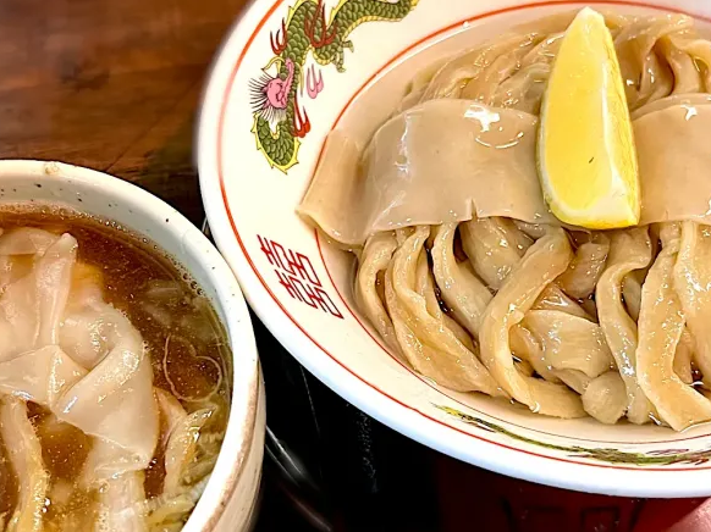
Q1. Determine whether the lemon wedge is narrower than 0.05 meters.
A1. yes

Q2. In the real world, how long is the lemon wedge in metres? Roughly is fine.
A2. 0.06 meters

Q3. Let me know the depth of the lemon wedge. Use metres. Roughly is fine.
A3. 0.33 meters

